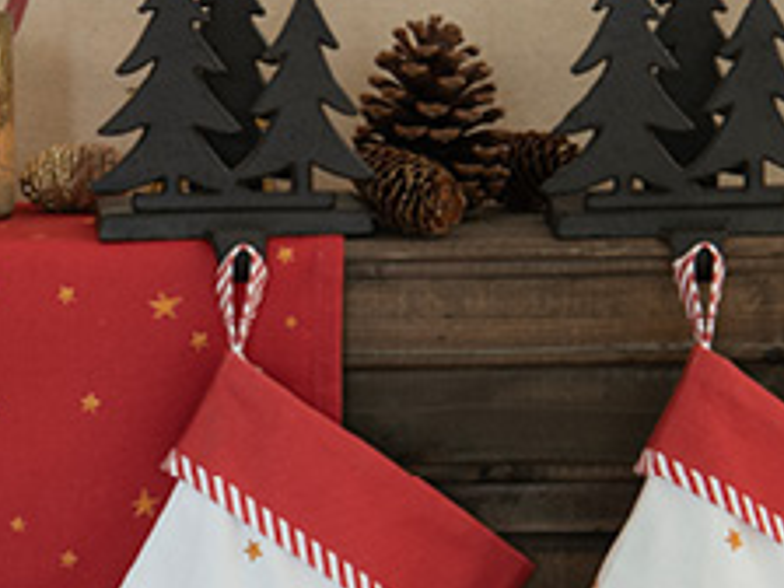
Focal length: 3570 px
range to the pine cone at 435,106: 1.74 meters.
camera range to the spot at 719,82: 1.71 meters.
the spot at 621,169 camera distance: 1.67 meters.
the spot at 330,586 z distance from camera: 1.66 meters.
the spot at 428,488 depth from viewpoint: 1.67 meters.
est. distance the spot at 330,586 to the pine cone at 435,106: 0.25 meters.
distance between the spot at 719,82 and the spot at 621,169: 0.08 meters.
